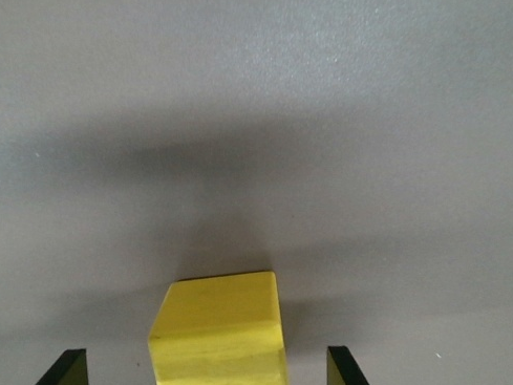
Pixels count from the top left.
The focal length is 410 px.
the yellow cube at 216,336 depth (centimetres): 15.2
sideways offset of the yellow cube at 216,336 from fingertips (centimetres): 0.4 right
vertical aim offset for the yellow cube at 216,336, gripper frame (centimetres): 1.3 up
